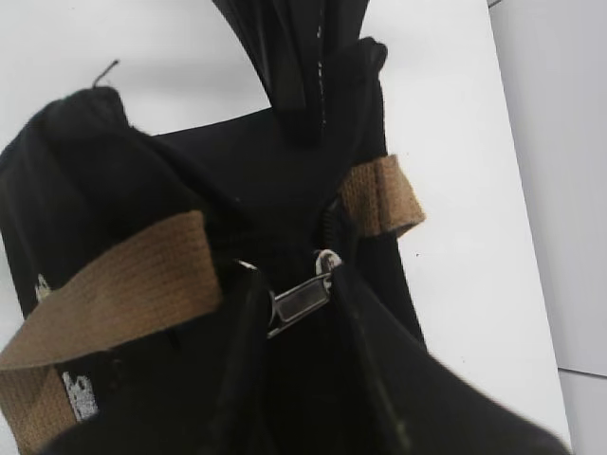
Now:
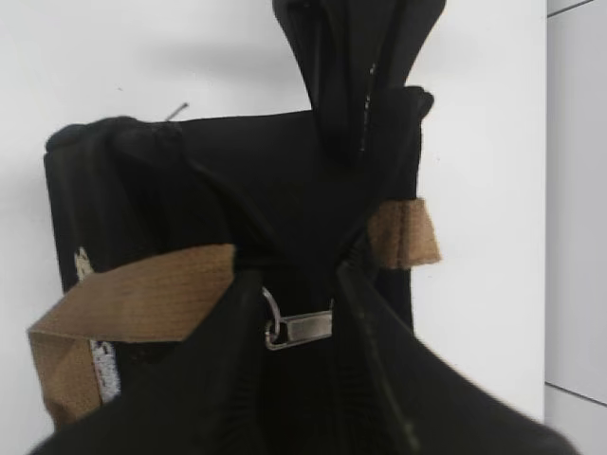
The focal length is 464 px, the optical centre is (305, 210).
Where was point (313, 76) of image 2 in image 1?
[261, 55]
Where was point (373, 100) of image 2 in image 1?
[325, 65]
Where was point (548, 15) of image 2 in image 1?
[490, 5]
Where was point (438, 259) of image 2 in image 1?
[422, 218]
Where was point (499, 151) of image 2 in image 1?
[467, 139]
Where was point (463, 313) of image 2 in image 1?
[462, 306]
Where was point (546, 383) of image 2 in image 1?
[560, 369]
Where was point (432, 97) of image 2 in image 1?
[385, 47]
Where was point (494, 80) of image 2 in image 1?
[449, 71]
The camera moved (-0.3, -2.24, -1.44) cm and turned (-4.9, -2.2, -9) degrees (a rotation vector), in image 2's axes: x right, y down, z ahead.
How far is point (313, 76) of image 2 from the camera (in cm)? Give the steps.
Match in image 1: (261, 55)
Lens distortion: small
With the camera's turn undone = (261, 55) rotated by (4.9, 2.2, 9) degrees = (306, 6)
Shift in y = 6 - 76 = -70 px
Pixels from centre = 6 - 210 = -204 px
Depth = (focal length · move down - pixels from centre · move ahead) / shift = (464 · (-2.24) - (-204) · (-1.44)) / (-70) = (-1039.36 - 293.76) / (-70) = -1333.12 / (-70) = 19.0 cm
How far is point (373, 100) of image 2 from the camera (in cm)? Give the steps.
Match in image 1: (325, 65)
Lens distortion: small
With the camera's turn undone = (325, 65) rotated by (4.9, 2.2, 9) degrees = (370, 26)
Shift in y = 26 - 100 = -74 px
Pixels from centre = 26 - 210 = -184 px
Depth = (focal length · move down - pixels from centre · move ahead) / shift = (464 · (-2.24) - (-184) · (-1.44)) / (-74) = (-1039.36 - 264.96) / (-74) = -1304.32 / (-74) = 17.6 cm
